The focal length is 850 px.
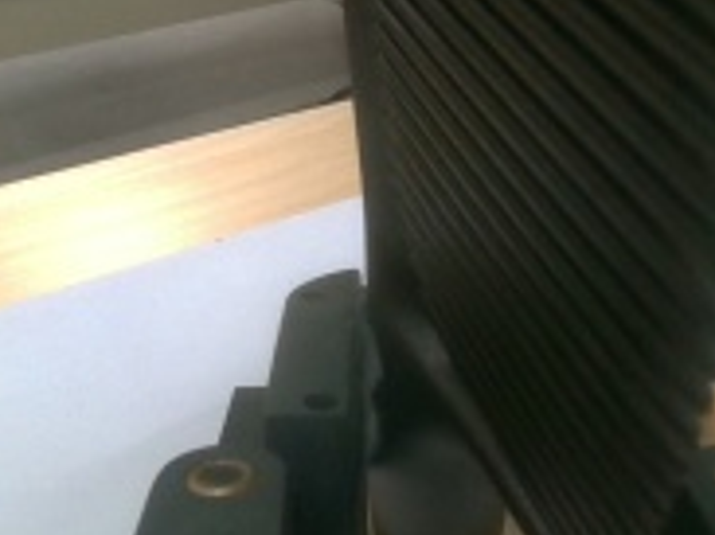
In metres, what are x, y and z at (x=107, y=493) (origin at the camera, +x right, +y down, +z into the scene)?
(-0.061, 0.056, 0.206)

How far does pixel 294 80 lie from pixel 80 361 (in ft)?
5.025

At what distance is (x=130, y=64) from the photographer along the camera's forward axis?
1.691m

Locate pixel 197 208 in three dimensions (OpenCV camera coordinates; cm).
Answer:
(-6.4, -2.3, 33.7)

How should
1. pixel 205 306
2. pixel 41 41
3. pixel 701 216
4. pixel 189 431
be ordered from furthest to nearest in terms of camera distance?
pixel 41 41 → pixel 205 306 → pixel 189 431 → pixel 701 216

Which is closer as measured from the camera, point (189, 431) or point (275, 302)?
point (189, 431)

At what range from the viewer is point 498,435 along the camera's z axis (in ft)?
0.261

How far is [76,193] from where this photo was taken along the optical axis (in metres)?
0.342

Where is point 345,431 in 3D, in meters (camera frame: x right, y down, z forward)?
(-0.001, 0.015, 0.077)

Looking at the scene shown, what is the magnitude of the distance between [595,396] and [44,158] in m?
1.488

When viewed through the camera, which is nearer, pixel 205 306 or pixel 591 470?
pixel 591 470

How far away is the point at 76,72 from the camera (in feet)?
5.382

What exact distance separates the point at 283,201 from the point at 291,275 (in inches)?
2.93

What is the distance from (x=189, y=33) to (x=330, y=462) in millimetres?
1832

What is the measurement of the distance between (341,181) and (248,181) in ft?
0.129

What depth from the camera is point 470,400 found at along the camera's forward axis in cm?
8.2

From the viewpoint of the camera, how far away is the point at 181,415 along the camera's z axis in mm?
227

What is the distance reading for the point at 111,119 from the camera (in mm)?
1541

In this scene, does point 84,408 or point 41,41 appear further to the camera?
point 41,41

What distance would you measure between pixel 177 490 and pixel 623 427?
3.6cm

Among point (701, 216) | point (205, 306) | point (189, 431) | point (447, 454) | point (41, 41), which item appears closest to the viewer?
point (701, 216)

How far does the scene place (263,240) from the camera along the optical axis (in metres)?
0.293

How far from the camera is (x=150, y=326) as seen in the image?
25.5cm
